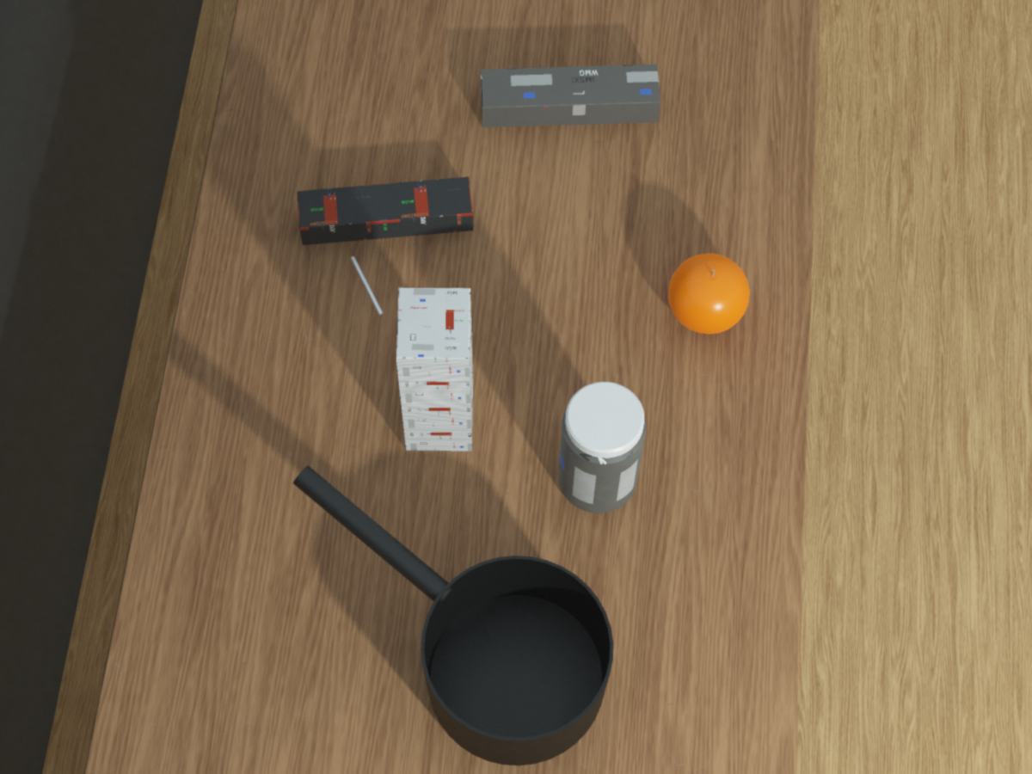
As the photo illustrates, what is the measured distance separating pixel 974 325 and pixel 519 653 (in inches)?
46.74

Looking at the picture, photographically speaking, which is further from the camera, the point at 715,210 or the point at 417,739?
the point at 715,210

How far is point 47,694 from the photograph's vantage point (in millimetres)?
2372

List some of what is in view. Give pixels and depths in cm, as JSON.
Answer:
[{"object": "pot", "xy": [499, 643], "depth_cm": 174.3}, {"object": "box", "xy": [569, 95], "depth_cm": 196.8}]

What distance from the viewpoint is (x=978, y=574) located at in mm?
2509

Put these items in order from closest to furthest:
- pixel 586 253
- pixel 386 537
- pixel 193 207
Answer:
pixel 386 537 < pixel 586 253 < pixel 193 207

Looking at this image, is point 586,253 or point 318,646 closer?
point 318,646

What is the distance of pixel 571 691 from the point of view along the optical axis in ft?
5.66

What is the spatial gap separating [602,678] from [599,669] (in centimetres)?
1.3

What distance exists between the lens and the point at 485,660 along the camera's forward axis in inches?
68.33

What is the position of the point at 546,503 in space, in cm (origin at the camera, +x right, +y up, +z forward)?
(3.0, -11.3, 180.8)

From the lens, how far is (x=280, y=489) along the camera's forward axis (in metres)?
1.81

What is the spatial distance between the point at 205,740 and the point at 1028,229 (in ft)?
5.14

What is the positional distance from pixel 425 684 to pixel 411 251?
0.46 metres

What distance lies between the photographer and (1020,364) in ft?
8.68

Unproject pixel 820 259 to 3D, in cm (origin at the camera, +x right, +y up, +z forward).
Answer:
(44.2, 18.6, 271.7)

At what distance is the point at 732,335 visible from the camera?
1.89 m

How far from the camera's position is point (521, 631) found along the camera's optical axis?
1748mm
